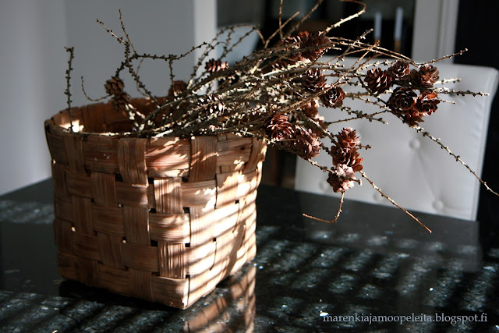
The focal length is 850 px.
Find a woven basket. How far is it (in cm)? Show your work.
Pixel: (151, 206)
Opposite edges: (53, 176), (254, 239)
Apparent size = √((254 - 53)² + (239 - 176)²) = 211 px
Actual size ≈ 19.6 cm
Depth = focal length × actual size / apparent size = 850 × 19.6 / 211 = 79.0 cm
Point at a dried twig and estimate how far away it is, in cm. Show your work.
Pixel: (69, 84)
Opposite edges: (69, 47), (69, 131)
Apparent size = 131 - 47 = 84 px
Actual size ≈ 7.8 cm
Depth = focal length × actual size / apparent size = 850 × 7.8 / 84 = 78.9 cm
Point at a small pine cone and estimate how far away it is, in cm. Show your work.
Pixel: (306, 143)
Opposite edges: (297, 130), (314, 157)
Apparent size = √((314 - 297)² + (157 - 130)²) = 32 px
Actual size ≈ 2.8 cm
Depth = focal length × actual size / apparent size = 850 × 2.8 / 32 = 74.4 cm
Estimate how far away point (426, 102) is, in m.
0.719
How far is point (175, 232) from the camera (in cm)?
77.1
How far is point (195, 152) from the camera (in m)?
0.758
